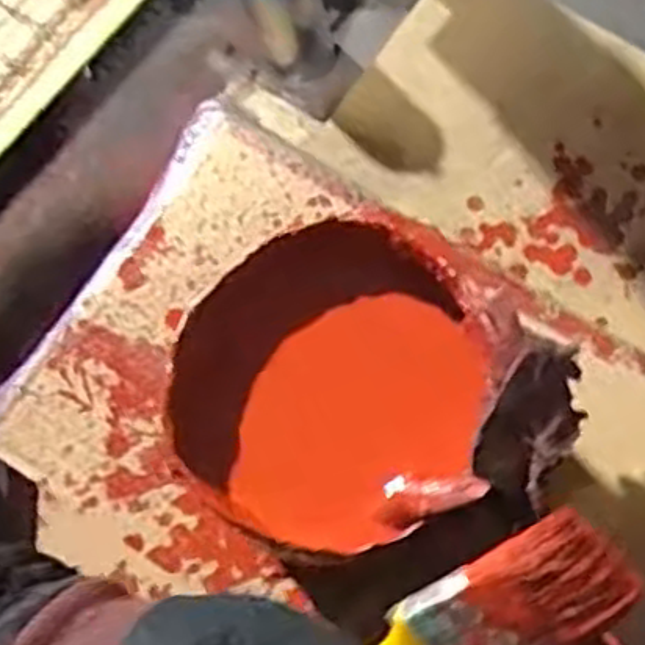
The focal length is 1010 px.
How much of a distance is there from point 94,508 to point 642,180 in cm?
52.8

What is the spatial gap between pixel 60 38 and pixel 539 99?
1.338ft

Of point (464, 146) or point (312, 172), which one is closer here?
point (312, 172)

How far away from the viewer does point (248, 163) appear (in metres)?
0.650

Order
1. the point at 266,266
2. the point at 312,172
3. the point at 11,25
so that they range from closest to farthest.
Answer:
1. the point at 266,266
2. the point at 312,172
3. the point at 11,25

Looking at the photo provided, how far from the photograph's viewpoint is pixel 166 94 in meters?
0.956

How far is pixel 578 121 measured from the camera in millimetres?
893

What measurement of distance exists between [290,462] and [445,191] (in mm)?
381

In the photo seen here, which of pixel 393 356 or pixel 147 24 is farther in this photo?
pixel 147 24

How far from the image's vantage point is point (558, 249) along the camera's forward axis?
0.837 meters

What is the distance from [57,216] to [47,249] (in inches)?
1.38

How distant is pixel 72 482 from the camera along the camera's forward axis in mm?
616

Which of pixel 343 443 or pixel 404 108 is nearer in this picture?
pixel 343 443

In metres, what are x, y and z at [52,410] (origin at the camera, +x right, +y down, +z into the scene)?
(-0.159, 0.053, 0.634)

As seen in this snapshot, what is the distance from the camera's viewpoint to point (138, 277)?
0.646 m

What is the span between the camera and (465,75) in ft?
2.994

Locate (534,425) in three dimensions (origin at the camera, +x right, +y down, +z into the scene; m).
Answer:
(0.093, 0.045, 0.435)

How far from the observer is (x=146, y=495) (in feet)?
1.984

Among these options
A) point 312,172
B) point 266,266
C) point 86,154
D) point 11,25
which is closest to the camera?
point 266,266

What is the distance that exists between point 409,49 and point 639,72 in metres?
0.208

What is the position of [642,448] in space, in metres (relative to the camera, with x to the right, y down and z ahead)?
(0.185, 0.073, 0.564)

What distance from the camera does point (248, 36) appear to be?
932 millimetres

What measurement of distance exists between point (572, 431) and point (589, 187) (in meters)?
0.457
